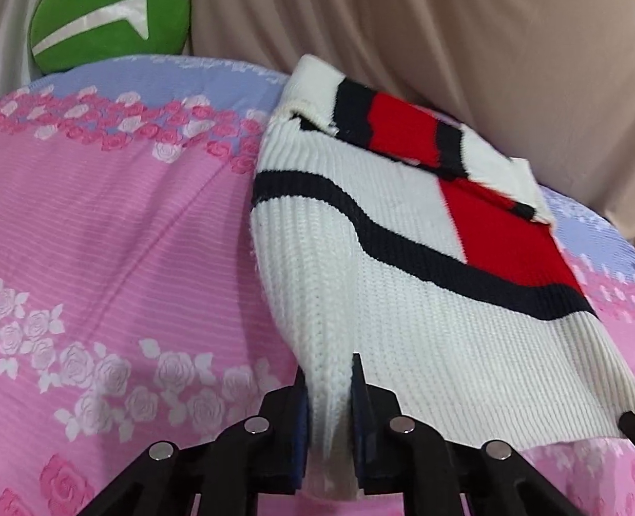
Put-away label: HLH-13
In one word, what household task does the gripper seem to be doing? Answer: Folding
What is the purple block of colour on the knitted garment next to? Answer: The block of colour on the knitted garment is red, not purple, and it sits next to a white section.
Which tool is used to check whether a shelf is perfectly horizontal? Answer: A spirit level
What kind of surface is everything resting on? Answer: A bed with a floral sheet
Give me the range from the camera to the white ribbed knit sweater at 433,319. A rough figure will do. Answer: Close to 8 inches.
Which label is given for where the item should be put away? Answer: The item should go to HLH-13.
